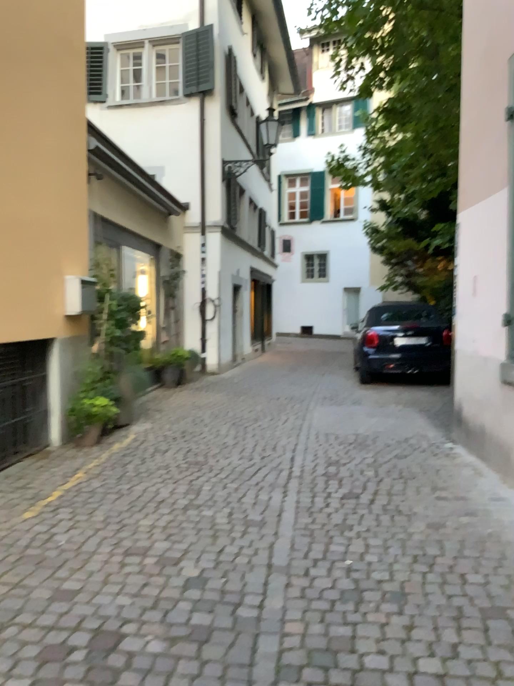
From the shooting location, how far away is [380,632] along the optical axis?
7.41 feet

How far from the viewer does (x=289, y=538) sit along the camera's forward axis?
3182 millimetres

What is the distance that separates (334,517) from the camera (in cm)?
350

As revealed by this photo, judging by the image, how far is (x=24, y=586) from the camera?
259cm

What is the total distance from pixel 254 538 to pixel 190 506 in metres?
0.63

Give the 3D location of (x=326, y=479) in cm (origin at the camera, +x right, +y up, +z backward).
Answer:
(52, -106, -424)

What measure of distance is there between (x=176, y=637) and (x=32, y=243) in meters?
3.29

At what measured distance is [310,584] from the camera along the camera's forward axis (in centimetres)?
265

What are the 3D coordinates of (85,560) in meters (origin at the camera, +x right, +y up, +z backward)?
(-0.85, -1.12, -2.87)

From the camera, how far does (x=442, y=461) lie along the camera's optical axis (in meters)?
4.63

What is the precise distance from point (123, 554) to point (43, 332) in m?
2.34

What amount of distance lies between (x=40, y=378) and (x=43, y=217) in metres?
1.32

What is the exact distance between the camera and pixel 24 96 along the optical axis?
4328 millimetres

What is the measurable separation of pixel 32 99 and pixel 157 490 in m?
3.12

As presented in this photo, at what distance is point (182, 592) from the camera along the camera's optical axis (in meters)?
2.57

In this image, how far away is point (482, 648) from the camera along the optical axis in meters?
2.16

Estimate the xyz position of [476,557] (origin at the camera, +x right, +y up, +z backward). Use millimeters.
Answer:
(1121, -1126, -2914)
